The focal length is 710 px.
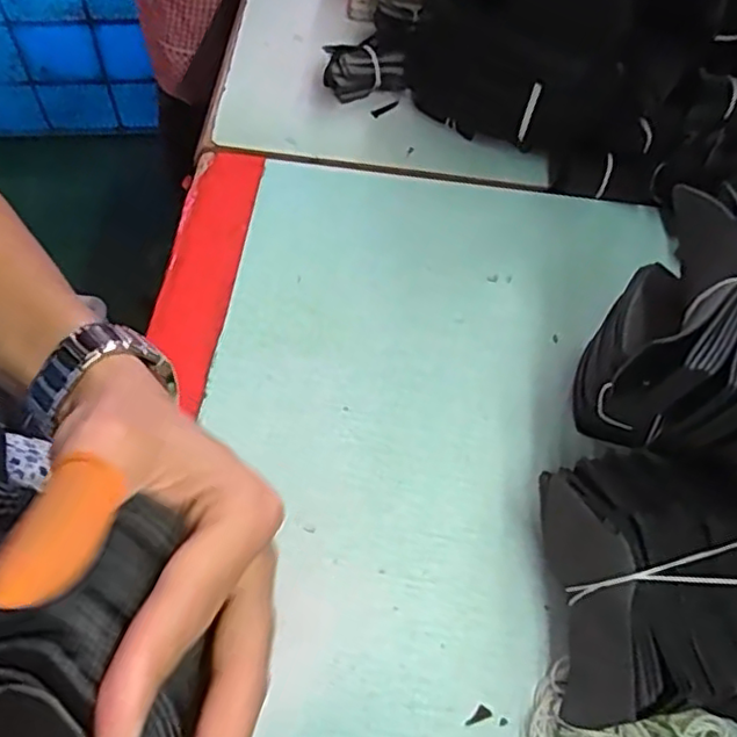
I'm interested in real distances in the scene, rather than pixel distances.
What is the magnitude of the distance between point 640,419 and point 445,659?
0.205m

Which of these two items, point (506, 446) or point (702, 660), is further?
point (506, 446)

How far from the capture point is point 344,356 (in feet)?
1.789

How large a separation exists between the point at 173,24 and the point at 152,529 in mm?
1001

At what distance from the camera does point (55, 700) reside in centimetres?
16.2

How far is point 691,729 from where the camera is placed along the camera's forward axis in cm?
42.5

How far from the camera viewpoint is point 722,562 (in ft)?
1.389

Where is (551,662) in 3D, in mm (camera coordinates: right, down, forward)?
(112, 183, 458)

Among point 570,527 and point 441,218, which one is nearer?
point 570,527

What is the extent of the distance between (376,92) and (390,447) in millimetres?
380

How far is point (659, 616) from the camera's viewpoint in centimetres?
40.4

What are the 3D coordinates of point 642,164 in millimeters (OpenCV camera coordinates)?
(240, -183, 657)

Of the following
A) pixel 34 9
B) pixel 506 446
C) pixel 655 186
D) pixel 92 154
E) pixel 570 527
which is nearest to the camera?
pixel 570 527

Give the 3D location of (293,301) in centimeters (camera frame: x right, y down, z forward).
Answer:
(-6.4, -5.5, 56.7)

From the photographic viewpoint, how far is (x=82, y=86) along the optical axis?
156.9cm

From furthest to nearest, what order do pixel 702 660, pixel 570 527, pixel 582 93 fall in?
pixel 582 93 > pixel 570 527 > pixel 702 660

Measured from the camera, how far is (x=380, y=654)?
44.5cm

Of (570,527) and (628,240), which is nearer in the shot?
(570,527)

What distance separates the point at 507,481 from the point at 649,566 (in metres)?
0.116

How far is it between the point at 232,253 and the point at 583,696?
406 mm

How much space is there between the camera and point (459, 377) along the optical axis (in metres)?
0.546

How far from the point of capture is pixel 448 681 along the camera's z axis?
0.443m

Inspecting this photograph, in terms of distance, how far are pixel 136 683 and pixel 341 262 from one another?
0.455 meters
